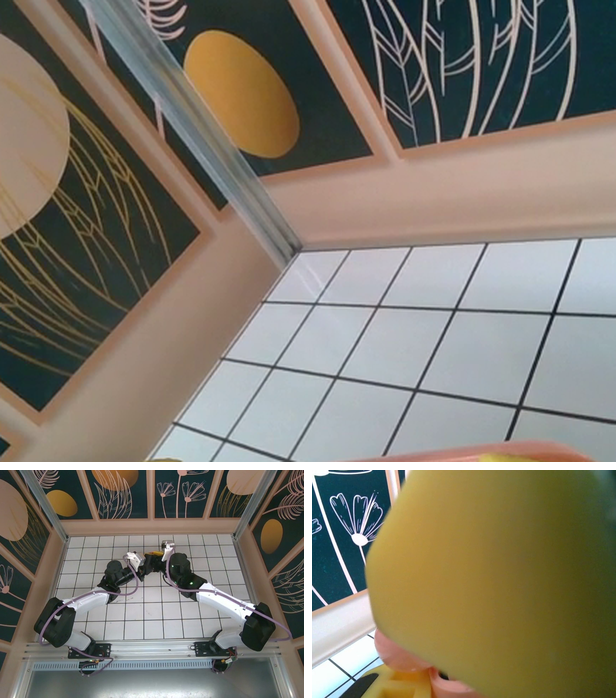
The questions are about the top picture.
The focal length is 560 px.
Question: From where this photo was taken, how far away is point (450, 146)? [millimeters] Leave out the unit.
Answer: 605

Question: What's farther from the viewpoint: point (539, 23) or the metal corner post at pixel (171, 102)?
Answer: metal corner post at pixel (171, 102)

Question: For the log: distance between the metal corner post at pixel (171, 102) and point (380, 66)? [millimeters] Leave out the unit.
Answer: 311

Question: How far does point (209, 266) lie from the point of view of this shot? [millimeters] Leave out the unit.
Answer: 802

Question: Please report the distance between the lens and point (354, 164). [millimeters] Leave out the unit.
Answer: 704

